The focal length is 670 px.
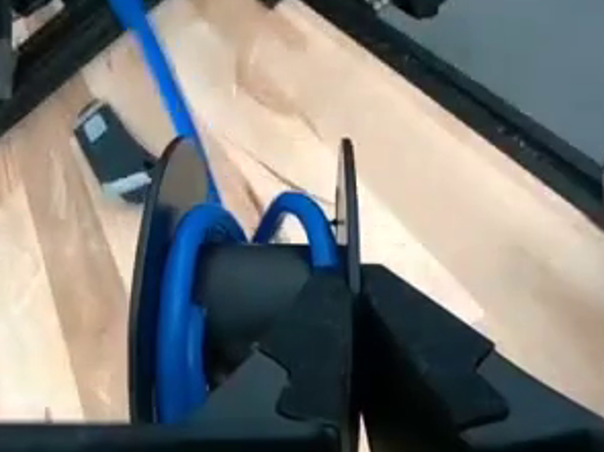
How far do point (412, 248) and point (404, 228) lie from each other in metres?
0.01

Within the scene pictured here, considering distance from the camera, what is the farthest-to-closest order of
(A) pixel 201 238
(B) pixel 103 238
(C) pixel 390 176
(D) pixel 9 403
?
1. (B) pixel 103 238
2. (D) pixel 9 403
3. (C) pixel 390 176
4. (A) pixel 201 238

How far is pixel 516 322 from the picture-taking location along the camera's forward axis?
0.25m

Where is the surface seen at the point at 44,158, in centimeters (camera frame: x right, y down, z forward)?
(-19.1, -5.0, 48.1)

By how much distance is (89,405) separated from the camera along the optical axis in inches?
12.91

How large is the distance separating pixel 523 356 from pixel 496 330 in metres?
0.01

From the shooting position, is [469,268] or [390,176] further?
[390,176]

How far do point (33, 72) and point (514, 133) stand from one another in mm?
397

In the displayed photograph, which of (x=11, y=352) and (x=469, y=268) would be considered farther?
(x=11, y=352)

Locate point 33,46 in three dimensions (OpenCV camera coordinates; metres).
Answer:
(-0.229, -0.154, 0.548)

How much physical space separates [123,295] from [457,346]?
1.008 ft

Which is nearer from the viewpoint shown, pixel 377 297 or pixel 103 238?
pixel 377 297

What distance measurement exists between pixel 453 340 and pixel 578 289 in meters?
0.19

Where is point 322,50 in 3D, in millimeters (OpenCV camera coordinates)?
(12, -106, 396)

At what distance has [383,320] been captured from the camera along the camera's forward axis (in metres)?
0.08

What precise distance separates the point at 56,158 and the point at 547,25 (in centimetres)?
117.3

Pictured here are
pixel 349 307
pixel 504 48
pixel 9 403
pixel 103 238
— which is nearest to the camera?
pixel 349 307

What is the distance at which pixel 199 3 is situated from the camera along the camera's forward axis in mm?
500

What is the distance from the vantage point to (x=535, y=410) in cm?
6.2

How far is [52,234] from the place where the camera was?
424mm

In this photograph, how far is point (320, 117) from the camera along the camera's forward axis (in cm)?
36.4

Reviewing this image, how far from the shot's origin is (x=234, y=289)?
0.11m

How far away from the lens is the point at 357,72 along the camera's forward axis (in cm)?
37.0
